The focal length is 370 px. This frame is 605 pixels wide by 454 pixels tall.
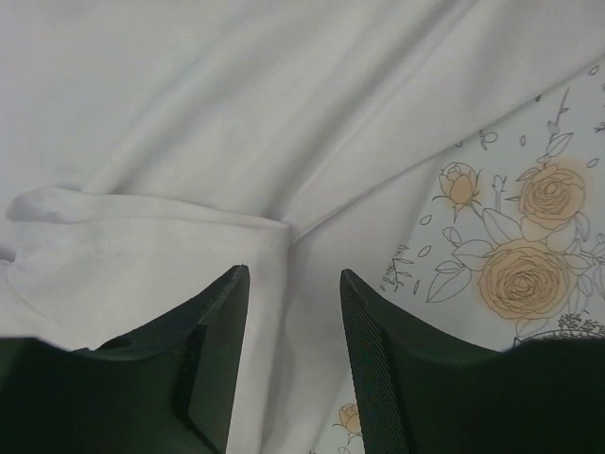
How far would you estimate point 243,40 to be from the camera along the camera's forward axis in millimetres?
175

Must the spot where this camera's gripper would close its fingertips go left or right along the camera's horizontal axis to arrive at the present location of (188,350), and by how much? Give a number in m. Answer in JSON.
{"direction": "left", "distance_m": 0.019}

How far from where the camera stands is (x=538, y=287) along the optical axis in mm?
173

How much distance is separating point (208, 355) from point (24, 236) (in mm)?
188

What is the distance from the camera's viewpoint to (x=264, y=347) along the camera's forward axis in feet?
0.683

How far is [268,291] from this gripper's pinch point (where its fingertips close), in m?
0.054

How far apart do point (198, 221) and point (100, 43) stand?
10.4cm

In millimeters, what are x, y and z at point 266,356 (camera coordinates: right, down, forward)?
(-16, 71, 209)

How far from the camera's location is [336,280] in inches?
7.58

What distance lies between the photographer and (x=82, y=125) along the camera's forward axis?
20.2cm

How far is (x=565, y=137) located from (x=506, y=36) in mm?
50

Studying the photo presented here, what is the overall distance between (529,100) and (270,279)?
0.145m

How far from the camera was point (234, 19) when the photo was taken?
0.173m

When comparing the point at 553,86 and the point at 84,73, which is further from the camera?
the point at 84,73

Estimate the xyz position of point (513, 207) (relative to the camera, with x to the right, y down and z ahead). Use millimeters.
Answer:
(99, -10, 167)

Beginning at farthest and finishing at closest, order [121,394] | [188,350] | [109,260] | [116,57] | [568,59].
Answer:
1. [109,260]
2. [116,57]
3. [568,59]
4. [188,350]
5. [121,394]

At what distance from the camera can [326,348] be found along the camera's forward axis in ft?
0.664

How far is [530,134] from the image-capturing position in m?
0.159

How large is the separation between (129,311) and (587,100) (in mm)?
256

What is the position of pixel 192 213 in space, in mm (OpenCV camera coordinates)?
(-55, -9, 200)

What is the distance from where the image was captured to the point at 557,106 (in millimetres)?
155

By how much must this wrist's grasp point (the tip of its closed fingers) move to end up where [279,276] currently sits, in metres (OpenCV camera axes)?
(-0.007, 0.006, 0.046)

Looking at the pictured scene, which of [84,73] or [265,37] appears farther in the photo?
[84,73]

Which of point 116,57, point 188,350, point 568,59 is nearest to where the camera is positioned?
point 188,350

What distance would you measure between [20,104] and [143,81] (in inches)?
3.14

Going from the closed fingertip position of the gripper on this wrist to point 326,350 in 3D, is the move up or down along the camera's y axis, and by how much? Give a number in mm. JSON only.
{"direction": "down", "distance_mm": 48}
